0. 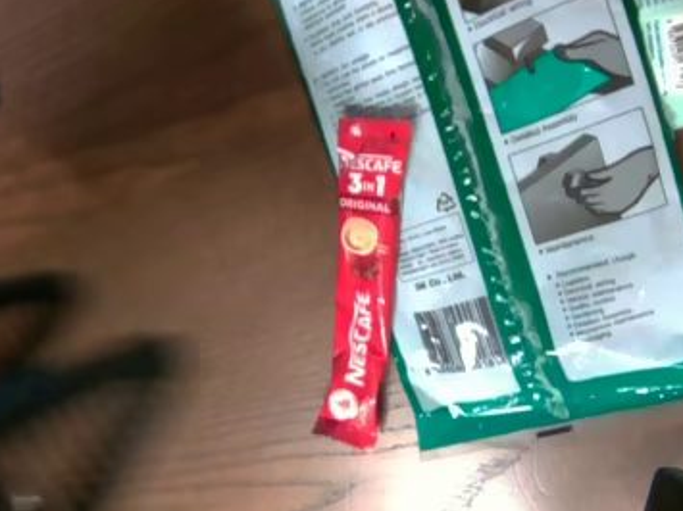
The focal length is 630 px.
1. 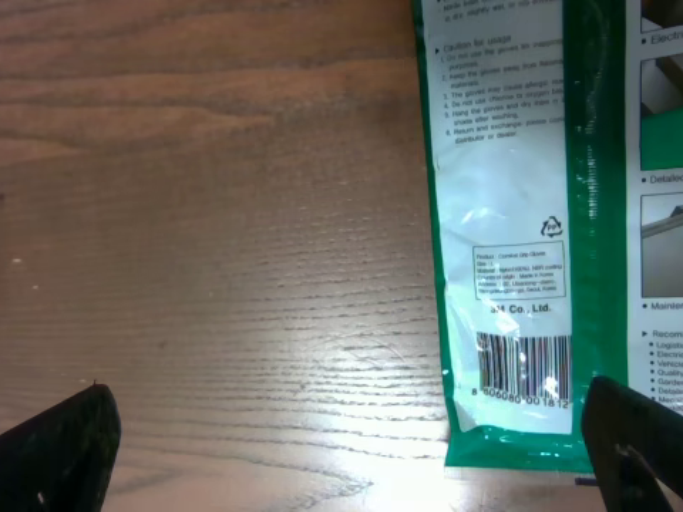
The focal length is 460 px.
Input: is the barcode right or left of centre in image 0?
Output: right
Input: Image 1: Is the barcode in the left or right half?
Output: right
